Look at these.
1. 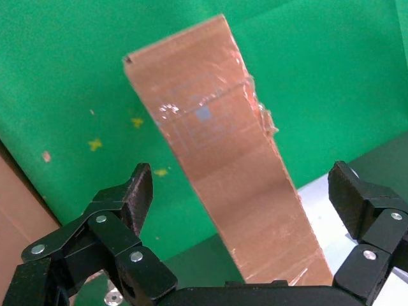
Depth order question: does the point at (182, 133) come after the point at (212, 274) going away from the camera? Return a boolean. false
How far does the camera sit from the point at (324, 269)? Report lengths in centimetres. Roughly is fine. 16 centimetres
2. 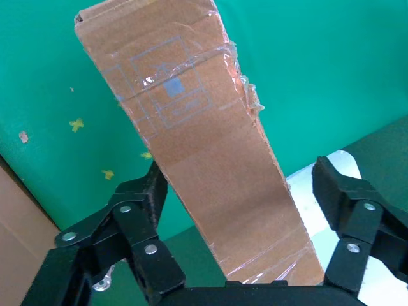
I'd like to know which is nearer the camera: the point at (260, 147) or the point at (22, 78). the point at (260, 147)
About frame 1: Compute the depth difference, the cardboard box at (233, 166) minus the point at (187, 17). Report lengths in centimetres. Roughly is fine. -18 centimetres
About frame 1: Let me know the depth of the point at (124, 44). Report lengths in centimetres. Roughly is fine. 32 centimetres
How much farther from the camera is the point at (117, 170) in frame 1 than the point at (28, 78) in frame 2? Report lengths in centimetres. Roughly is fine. 6 centimetres
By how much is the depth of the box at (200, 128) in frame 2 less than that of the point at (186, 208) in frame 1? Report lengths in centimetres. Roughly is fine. 27 centimetres
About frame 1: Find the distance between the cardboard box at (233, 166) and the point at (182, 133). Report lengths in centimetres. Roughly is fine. 3 centimetres
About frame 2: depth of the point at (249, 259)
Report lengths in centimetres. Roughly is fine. 14 centimetres
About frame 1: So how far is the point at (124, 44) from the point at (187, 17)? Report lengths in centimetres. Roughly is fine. 8 centimetres
